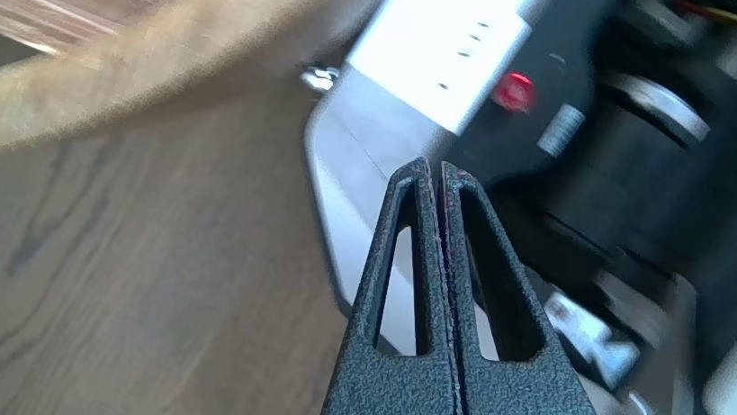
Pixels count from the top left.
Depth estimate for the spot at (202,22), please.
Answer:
~12.0 cm
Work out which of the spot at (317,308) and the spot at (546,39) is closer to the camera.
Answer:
the spot at (546,39)
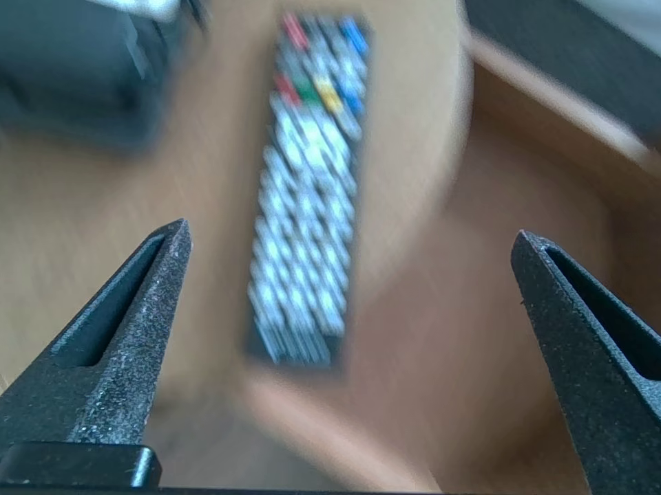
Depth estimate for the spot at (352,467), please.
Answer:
~27.5 cm
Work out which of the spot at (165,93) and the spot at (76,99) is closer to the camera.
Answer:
the spot at (76,99)
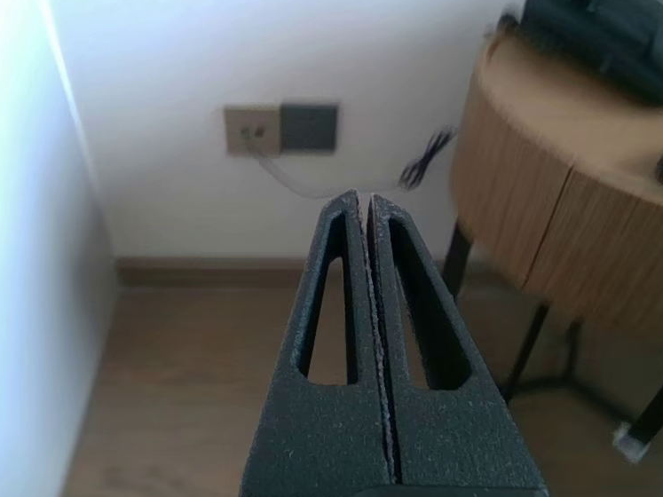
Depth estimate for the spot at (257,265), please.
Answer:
~115.0 cm
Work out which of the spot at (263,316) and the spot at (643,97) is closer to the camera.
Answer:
the spot at (643,97)
